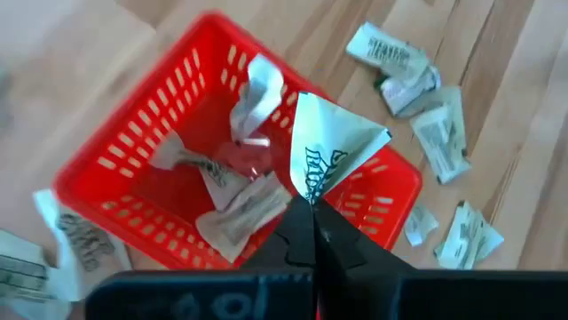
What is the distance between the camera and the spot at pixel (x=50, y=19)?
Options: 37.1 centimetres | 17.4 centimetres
17.4 centimetres
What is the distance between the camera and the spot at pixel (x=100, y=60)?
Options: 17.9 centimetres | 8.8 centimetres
17.9 centimetres
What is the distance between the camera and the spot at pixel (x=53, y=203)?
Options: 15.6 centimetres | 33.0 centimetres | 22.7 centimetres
15.6 centimetres
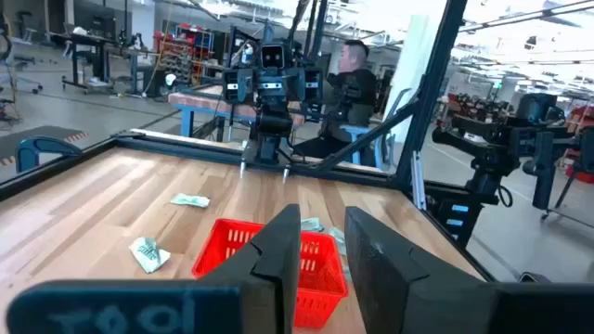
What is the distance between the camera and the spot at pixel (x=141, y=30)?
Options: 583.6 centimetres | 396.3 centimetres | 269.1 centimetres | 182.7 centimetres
396.3 centimetres
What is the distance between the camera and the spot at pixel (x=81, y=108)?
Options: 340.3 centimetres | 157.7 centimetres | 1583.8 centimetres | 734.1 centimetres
340.3 centimetres
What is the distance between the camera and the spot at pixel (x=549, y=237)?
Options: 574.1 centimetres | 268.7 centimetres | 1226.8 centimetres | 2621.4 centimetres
268.7 centimetres
